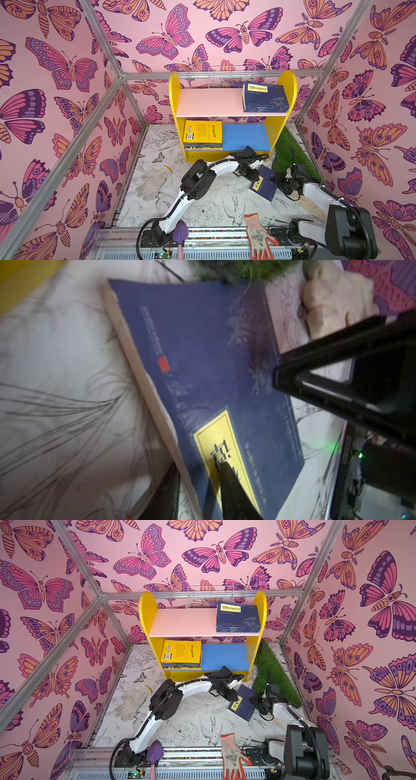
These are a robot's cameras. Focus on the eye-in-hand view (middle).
Query: From the end effector's own viewpoint, up or down to point at the red seal at (x=164, y=364)? Reply in plain English.
Result: Move up in the image.
Query: How far forward, along the gripper's axis, is the red seal at (x=164, y=364) from the tips of the jaws? Reply in plain English.
Result: Looks like 1.2 cm.
Query: Estimate how much forward motion is left before the fingertips come level with the title label at (x=214, y=435). Reply in plain English.
Result: 0.8 cm forward.
Query: You're trying to reach the red seal at (x=164, y=364). Move left or right? Reply in plain English.
Result: Left, as far as I can tell.
Query: how far is the title label at (x=214, y=435) off the gripper line vertically in the hand cam
Reply in plain English.
Result: Around 2.0 cm up, I think.
